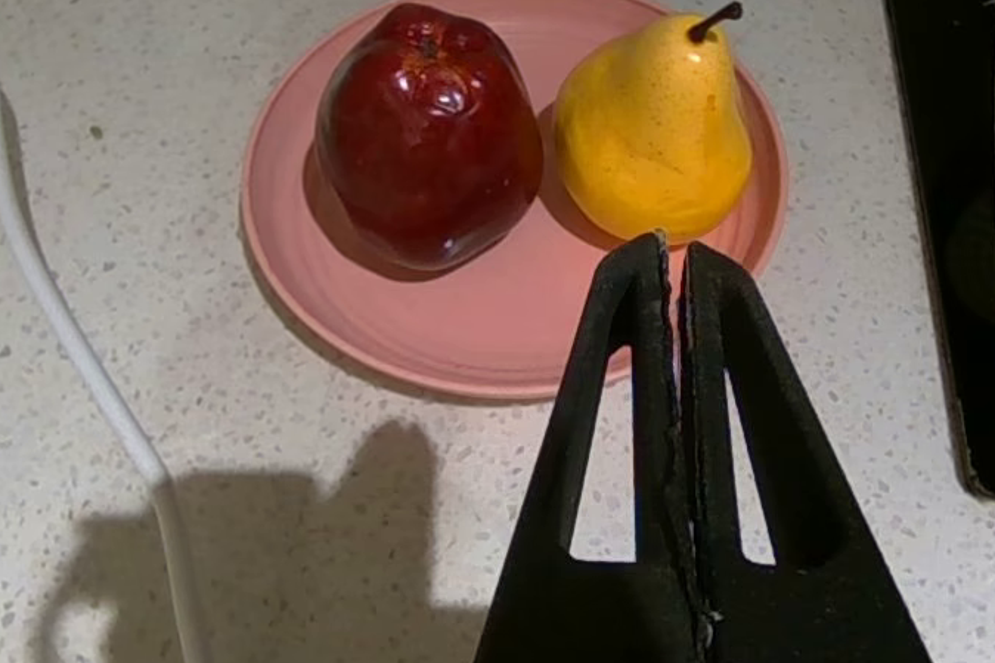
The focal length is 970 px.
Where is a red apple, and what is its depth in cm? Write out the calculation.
Location: (430, 151)
Edges: (348, 55), (516, 223)
Apparent size = sqrt((516 - 348)^2 + (223 - 55)^2) = 238 px
Real size: about 7.5 cm
Depth = focal length * real size / apparent size = 970 * 7.5 / 238 = 30.6 cm
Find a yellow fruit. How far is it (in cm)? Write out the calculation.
Location: (647, 114)
Edges: (555, 133), (742, 119)
Apparent size = sqrt((742 - 555)^2 + (133 - 119)^2) = 188 px
Real size: about 6.4 cm
Depth = focal length * real size / apparent size = 970 * 6.4 / 188 = 33.0 cm
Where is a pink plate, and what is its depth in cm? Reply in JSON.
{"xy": [464, 331], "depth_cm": 33.6}
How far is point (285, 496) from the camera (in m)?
0.308
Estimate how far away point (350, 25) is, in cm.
39.6
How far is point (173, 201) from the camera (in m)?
0.369
